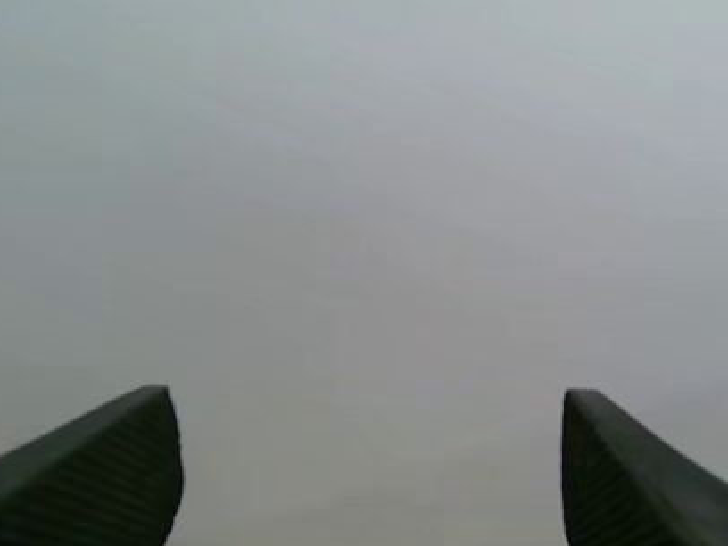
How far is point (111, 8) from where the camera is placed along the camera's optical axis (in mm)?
413

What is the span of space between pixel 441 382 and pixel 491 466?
0.067 metres

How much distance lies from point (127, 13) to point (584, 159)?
27.9cm

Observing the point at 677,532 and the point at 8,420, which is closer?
the point at 677,532

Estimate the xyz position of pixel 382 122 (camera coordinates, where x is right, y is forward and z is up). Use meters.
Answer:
(0.011, 0.399, 0.088)

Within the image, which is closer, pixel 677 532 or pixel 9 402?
pixel 677 532

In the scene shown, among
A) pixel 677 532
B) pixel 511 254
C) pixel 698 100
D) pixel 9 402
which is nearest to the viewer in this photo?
pixel 677 532

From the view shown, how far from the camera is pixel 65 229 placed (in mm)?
464

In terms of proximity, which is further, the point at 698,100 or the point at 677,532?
the point at 698,100

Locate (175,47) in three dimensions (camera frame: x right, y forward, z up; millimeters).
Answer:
(-109, 412, 133)

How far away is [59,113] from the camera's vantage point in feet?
1.442

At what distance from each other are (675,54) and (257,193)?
0.841 feet

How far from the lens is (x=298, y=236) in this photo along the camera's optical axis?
17.06 inches

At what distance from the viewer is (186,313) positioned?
465 millimetres

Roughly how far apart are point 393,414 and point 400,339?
5.3cm

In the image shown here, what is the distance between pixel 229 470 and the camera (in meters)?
0.494

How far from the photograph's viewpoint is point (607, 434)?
0.094 metres

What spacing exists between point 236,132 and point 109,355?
178mm

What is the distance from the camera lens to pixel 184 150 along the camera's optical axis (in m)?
0.431

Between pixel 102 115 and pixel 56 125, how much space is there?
1.25 inches

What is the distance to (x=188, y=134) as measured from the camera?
1.400ft

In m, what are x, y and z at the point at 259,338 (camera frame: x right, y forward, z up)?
(-0.066, 0.460, -0.041)

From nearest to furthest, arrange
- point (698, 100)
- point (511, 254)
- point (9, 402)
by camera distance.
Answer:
point (698, 100) → point (511, 254) → point (9, 402)
